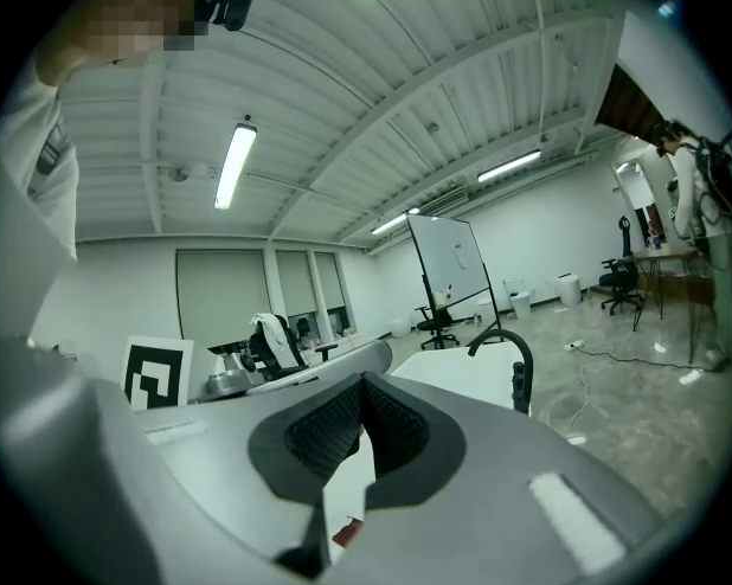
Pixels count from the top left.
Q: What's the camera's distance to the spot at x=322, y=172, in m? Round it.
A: 1.92 m
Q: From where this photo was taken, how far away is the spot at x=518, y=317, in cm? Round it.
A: 282 cm
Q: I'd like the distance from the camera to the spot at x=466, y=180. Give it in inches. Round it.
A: 116 in
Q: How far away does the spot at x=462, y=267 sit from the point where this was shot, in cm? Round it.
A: 174 cm
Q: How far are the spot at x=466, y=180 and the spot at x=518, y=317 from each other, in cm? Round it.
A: 287 cm
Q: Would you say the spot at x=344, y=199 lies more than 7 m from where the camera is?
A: no
